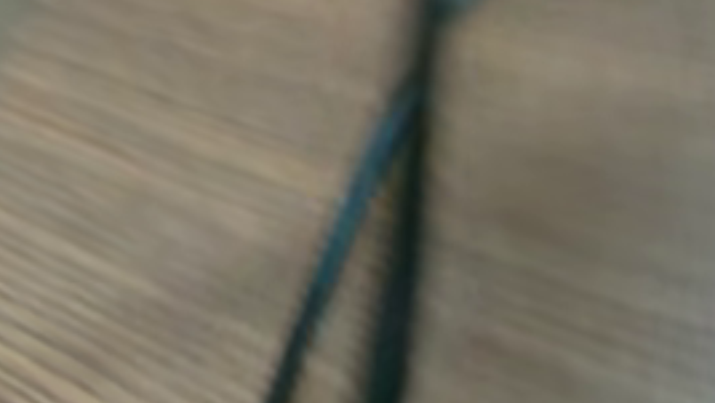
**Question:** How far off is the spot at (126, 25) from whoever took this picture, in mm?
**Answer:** 249 millimeters.

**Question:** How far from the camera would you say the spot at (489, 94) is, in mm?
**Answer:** Close to 202 millimeters.

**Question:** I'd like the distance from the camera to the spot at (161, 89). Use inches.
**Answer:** The spot at (161, 89) sits about 9.3 inches away.

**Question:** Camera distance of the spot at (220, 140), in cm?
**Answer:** 22.4 centimeters or so.

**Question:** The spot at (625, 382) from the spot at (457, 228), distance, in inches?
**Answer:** Approximately 1.9 inches.

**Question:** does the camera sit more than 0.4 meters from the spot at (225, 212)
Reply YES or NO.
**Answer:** NO

